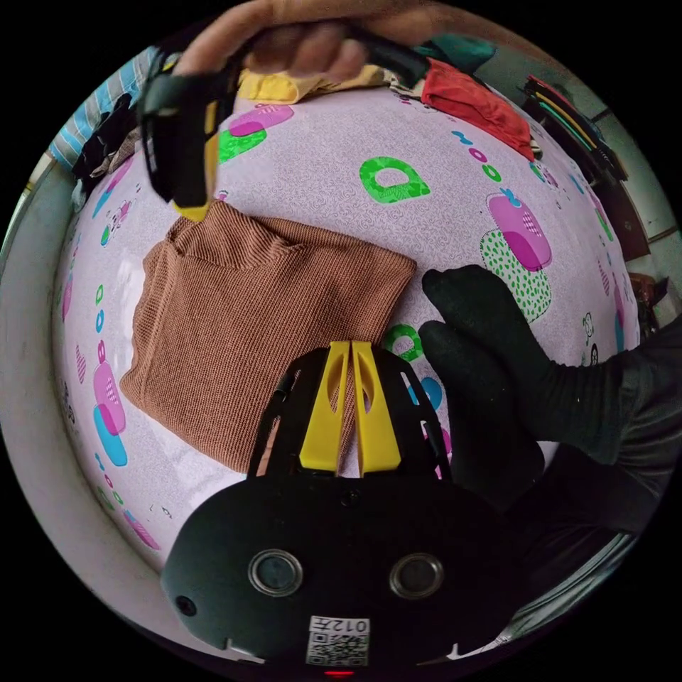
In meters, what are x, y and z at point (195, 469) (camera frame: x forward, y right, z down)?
(0.187, -0.191, 0.160)

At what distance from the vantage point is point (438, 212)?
0.19m

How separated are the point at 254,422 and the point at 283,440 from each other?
99mm

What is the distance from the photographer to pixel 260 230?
0.505ft

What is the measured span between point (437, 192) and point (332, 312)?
0.695 ft

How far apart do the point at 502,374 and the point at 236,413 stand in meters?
0.22

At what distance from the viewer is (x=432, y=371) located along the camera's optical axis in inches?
7.29

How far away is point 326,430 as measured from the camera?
7.2 centimetres

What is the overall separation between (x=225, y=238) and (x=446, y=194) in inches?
10.29

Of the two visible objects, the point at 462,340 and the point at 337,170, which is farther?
the point at 337,170

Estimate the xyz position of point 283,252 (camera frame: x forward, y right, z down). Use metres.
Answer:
(0.152, -0.050, -0.078)

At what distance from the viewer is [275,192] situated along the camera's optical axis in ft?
0.62

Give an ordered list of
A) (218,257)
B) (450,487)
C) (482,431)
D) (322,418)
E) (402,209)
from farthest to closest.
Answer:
1. (402,209)
2. (218,257)
3. (482,431)
4. (322,418)
5. (450,487)

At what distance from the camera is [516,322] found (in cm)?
14.9

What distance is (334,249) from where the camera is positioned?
0.520 feet

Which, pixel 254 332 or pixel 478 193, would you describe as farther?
pixel 478 193

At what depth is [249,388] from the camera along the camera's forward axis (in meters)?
0.15

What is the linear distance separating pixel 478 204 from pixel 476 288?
0.494ft

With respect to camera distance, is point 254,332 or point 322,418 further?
point 254,332

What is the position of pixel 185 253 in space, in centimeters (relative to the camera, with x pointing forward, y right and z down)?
(15.0, -15.8, -9.3)

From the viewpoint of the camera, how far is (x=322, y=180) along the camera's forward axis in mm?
191

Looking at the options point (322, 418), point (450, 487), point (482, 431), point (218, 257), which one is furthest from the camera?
point (218, 257)

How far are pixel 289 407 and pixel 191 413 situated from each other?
0.14 m
